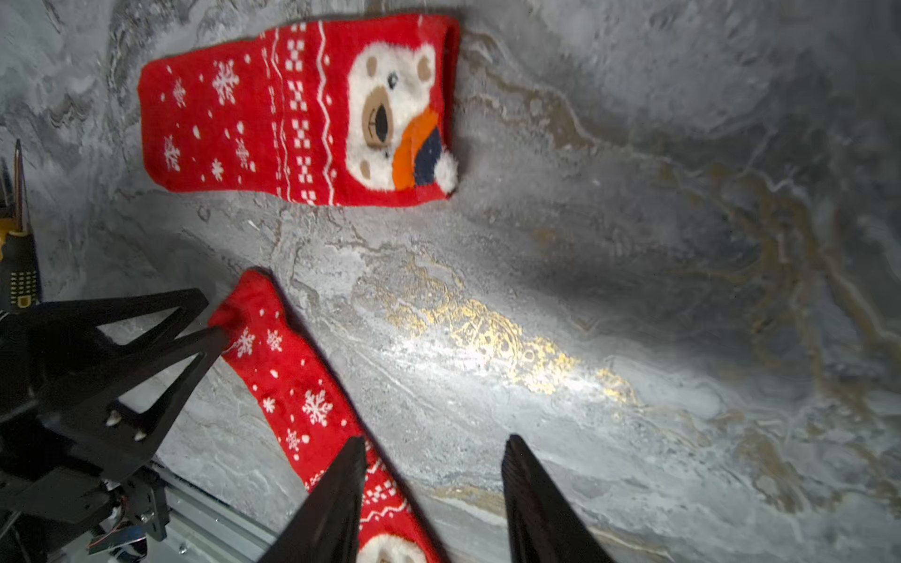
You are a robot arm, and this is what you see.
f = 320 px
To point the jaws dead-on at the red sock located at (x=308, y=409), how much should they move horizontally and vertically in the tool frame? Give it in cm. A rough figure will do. 9 cm to the left / 8 cm down
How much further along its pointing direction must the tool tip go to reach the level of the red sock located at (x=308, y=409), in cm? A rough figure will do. 8 cm
